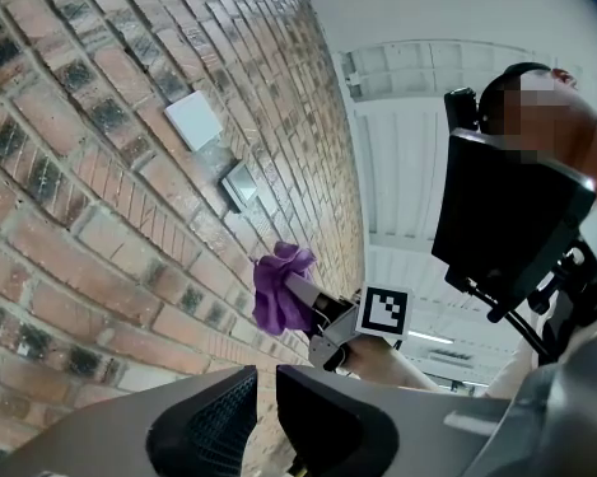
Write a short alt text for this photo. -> A gripper holds a purple cloth near a brick wall with electrical fittings on it.
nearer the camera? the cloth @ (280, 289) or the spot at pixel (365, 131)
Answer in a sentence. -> That would be the cloth @ (280, 289).
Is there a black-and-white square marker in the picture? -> Yes, there is.
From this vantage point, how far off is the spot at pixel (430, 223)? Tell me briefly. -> Roughly 189.1cm from the viewpoint.
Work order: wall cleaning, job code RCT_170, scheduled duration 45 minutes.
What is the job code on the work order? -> RCT_170
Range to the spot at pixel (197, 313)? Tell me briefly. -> Close to 32.2cm.
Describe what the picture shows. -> In a tilted wide-angle view, a gripper with a square marker holds a purple cloth beside a brick wall, with a person wearing or behind dark equipment at the right and a white ceiling above.
